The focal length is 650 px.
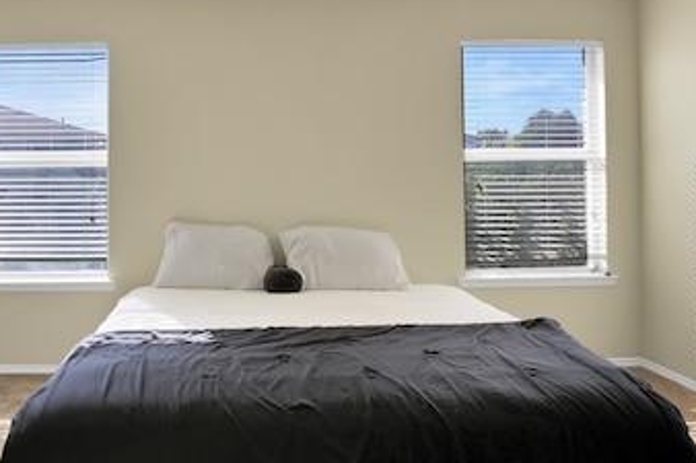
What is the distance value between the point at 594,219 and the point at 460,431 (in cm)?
321

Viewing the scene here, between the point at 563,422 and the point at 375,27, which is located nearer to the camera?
the point at 563,422

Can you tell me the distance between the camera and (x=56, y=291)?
4.09m

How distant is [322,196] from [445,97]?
1.06 metres

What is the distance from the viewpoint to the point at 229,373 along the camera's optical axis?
6.91 feet

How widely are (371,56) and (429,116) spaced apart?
556 millimetres

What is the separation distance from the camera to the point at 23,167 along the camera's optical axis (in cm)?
408

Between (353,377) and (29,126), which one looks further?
(29,126)

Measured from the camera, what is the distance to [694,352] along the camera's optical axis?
14.4 feet

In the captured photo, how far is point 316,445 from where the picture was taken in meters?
1.85

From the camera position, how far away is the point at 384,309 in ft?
11.0

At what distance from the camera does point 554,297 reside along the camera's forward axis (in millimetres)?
4661

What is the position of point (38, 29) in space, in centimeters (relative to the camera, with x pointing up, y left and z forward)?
(134, 206, 400)

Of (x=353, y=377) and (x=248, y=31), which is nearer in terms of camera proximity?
(x=353, y=377)

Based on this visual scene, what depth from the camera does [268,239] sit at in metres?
4.25

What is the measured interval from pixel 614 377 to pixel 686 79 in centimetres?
278

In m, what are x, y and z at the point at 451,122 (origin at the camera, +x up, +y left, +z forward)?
(0.74, -0.67, 4.50)

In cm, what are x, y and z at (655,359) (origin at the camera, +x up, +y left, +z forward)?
(-83, -198, 474)

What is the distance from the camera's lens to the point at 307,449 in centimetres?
185

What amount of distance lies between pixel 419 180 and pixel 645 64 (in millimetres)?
1684

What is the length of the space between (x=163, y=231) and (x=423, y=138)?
184 centimetres
